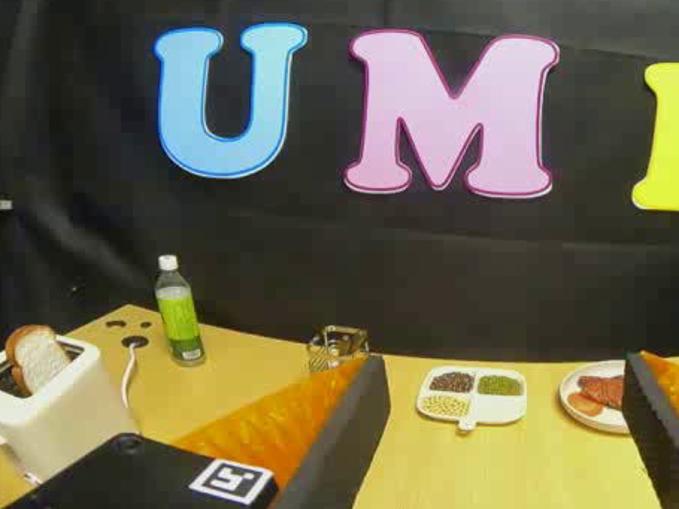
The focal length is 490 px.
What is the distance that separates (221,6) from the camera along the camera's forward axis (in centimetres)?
84.4

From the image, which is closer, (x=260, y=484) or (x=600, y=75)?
(x=260, y=484)

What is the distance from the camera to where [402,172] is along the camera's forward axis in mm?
832

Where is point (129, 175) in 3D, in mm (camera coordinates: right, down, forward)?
(-479, -165, 1005)

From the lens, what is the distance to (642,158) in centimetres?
72.0

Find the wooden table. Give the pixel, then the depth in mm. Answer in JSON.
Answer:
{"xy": [503, 488], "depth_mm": 498}

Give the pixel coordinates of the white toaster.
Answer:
[39, 414]

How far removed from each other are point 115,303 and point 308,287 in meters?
0.544

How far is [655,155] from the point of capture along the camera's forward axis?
713 millimetres

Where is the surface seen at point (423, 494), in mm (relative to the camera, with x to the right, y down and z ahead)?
(66, 327, 510)

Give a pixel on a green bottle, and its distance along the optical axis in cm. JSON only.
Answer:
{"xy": [181, 312], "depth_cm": 80.2}

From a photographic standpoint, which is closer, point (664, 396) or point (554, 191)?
point (664, 396)

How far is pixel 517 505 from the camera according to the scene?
0.465m

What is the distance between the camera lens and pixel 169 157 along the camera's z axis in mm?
960

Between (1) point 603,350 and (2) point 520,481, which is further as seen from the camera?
(1) point 603,350

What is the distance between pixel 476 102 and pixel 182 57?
602 millimetres

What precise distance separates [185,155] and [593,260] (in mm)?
816

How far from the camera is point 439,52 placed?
756 millimetres

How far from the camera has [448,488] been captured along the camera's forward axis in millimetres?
513

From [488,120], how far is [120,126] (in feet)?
2.577
